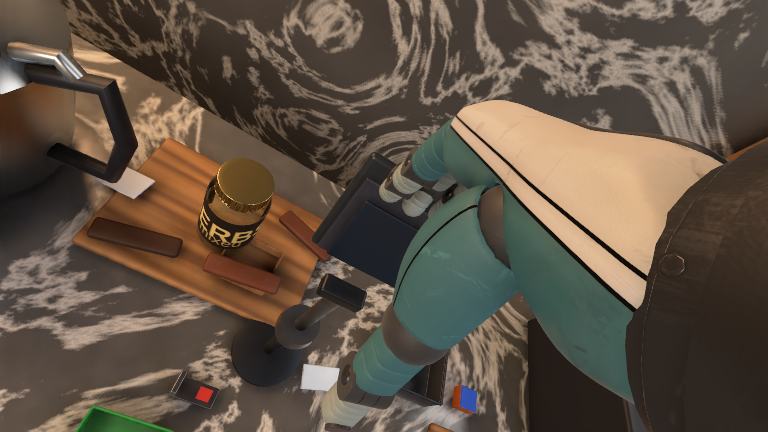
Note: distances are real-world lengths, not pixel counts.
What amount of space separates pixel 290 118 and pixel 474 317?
52.92 inches

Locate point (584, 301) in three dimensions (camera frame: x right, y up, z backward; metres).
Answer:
(0.032, -0.014, -0.060)

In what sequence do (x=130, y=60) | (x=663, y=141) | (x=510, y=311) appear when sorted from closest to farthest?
1. (x=663, y=141)
2. (x=510, y=311)
3. (x=130, y=60)

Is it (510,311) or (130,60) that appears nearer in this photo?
(510,311)

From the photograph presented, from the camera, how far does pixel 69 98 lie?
1.565ft

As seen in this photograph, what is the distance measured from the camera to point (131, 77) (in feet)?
2.308

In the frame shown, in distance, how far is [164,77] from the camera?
132.5 centimetres

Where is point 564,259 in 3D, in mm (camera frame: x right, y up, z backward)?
(30, -7, -63)

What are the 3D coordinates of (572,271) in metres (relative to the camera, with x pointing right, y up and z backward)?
(0.031, -0.009, -0.061)

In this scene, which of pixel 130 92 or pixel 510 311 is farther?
pixel 510 311

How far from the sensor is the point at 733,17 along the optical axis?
2.717 feet

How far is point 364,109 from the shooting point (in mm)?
1235

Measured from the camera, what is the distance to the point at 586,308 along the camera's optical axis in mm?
60

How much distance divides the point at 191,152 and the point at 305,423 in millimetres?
503

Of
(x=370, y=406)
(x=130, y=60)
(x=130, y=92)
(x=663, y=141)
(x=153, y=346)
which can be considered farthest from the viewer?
(x=130, y=60)

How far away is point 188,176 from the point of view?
0.653 meters

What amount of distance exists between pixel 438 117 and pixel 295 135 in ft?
1.783

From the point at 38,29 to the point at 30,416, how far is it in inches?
17.28

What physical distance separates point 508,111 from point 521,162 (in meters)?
0.034

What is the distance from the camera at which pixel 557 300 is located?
0.066 metres

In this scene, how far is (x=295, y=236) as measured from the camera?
2.293 feet

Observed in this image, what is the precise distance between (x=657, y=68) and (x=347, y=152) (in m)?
0.955
